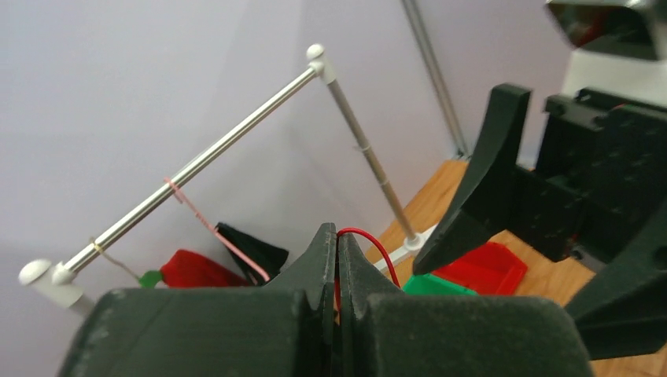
What's the camera's distance to pixel (x=631, y=319)?
A: 8.4 centimetres B: 5.1 centimetres C: 13.9 centimetres D: 23.1 centimetres
C
What's the camera's distance to pixel (x=22, y=240)?
A: 99.0 centimetres B: 53.3 centimetres C: 28.7 centimetres
B
What's the camera's distance to pixel (x=510, y=63)?
A: 221.8 centimetres B: 51.9 centimetres C: 136.7 centimetres D: 84.2 centimetres
D
What's the camera's distance to pixel (x=613, y=131)?
A: 15.2 centimetres B: 30.0 centimetres
A
What's the camera's distance to pixel (x=613, y=308)?
A: 3.6 centimetres B: 7.0 centimetres C: 13.5 centimetres
C
